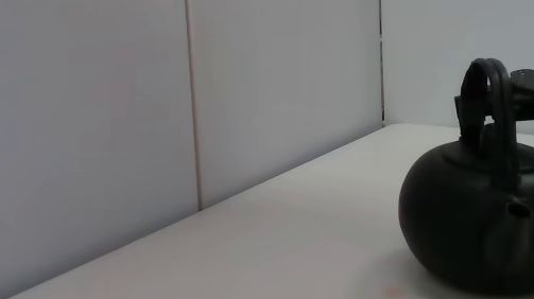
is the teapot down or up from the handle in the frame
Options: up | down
down
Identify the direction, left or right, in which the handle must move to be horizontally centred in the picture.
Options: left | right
left
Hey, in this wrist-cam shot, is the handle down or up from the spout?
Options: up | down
up
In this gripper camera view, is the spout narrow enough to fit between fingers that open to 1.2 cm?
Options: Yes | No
No
